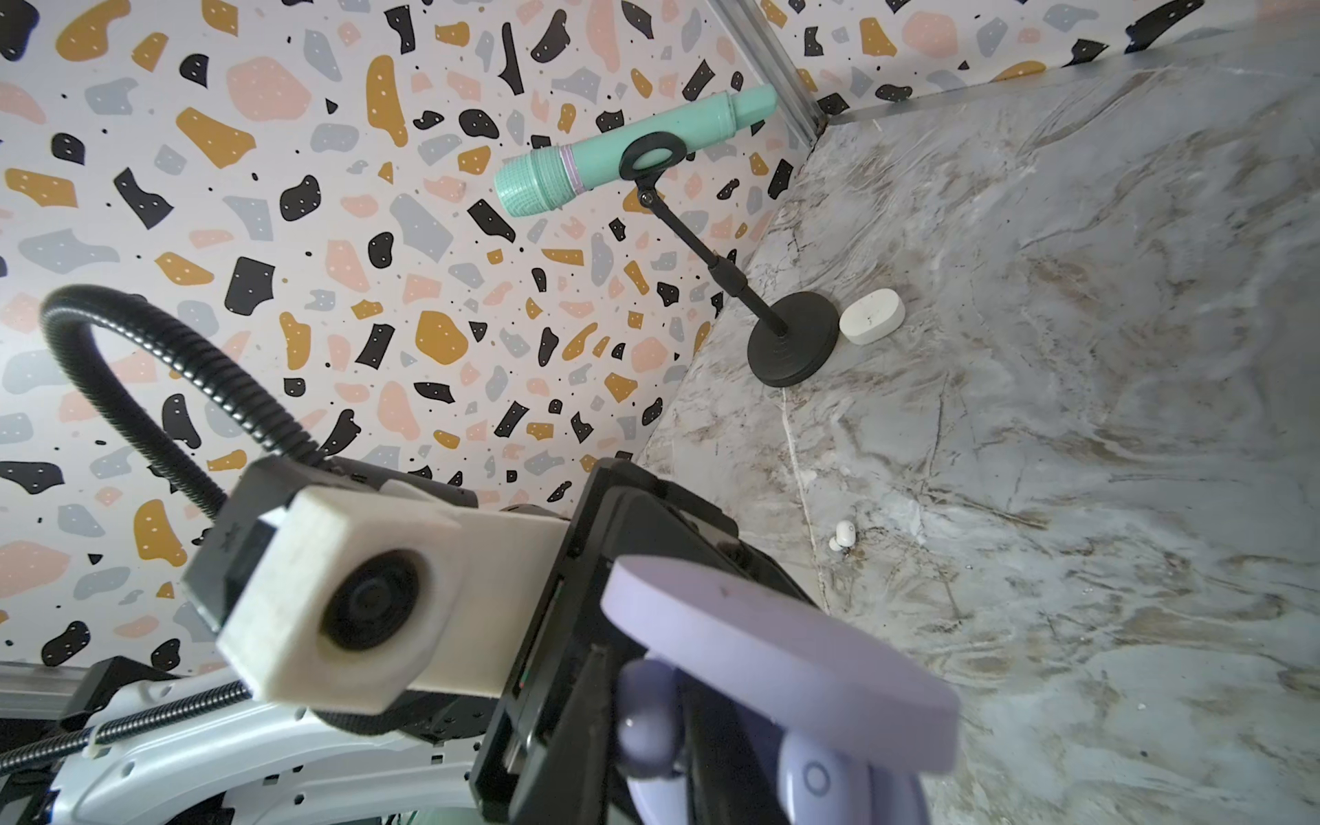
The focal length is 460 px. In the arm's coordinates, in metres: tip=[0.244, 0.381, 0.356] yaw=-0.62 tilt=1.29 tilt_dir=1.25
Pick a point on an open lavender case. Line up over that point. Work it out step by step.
Open lavender case: pixel (779, 663)
Going straight down, the gripper lands at: (1039, 767)
Gap right in the image ≈ 0.040 m, after correcting for the viewing angle (in raw pixels, the point is left of the landing spot)
Gap up in the image ≈ -0.007 m, after correcting for the viewing angle (in raw pixels, the point is above the landing spot)
Image right, in the arm's axes = (cos(yaw), sin(yaw)) = (cos(-0.62), sin(-0.62)) = (0.814, -0.581)
Image up, in the arm's axes = (-sin(yaw), cos(yaw)) = (0.581, 0.814)
Move = gap right × image right + gap up × image up = 0.040 × (0.814, -0.581) + (-0.007) × (0.581, 0.814) = (0.028, -0.029) m
Goal = tip + move = (0.244, 0.381) + (0.028, -0.029) = (0.272, 0.352) m
Distance to move = √(0.028² + (-0.029)²) = 0.040 m
Already lined up (within 0.02 m)? 0.040 ≥ 0.02, so no
